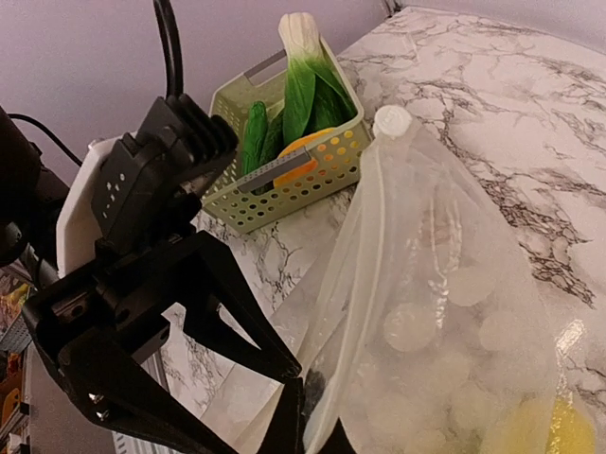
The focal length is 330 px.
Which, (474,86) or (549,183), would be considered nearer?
(549,183)

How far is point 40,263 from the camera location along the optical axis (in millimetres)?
132

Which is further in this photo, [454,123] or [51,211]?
[454,123]

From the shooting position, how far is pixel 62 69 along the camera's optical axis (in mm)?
432

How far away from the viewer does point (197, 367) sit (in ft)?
1.095

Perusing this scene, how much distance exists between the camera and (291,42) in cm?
42.4

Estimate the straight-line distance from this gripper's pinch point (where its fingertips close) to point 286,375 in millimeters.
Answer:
66

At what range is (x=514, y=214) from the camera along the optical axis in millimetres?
244

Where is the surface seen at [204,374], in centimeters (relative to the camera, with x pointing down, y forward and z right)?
(16.4, 32.3, -9.9)

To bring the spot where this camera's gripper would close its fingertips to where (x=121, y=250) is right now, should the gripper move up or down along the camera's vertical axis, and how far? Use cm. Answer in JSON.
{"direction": "up", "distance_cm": 4.3}

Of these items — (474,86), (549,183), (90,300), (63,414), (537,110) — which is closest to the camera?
(90,300)

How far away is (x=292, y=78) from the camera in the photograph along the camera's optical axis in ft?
1.327

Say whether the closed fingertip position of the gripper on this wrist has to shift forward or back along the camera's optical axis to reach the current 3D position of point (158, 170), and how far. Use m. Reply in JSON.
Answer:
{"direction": "back", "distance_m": 0.017}

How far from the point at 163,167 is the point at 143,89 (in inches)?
22.15

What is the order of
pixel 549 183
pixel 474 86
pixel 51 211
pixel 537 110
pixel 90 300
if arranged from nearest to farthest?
1. pixel 90 300
2. pixel 51 211
3. pixel 549 183
4. pixel 537 110
5. pixel 474 86

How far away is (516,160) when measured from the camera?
0.267m

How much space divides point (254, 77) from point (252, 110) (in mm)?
61

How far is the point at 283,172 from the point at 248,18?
0.409 metres

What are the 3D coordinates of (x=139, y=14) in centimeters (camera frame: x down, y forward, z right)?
(-36.4, 44.2, -27.1)

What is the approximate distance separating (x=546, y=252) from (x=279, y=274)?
0.262 m

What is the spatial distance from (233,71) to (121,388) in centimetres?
60.6

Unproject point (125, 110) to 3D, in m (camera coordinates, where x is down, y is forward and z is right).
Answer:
(-0.214, 0.531, -0.319)

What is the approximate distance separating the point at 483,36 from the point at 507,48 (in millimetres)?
56

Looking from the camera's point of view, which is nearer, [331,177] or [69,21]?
[331,177]

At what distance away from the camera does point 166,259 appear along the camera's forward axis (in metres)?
0.143

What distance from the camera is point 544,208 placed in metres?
0.229

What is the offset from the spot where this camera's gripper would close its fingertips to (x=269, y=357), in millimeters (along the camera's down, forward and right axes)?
(16, 63, -14)
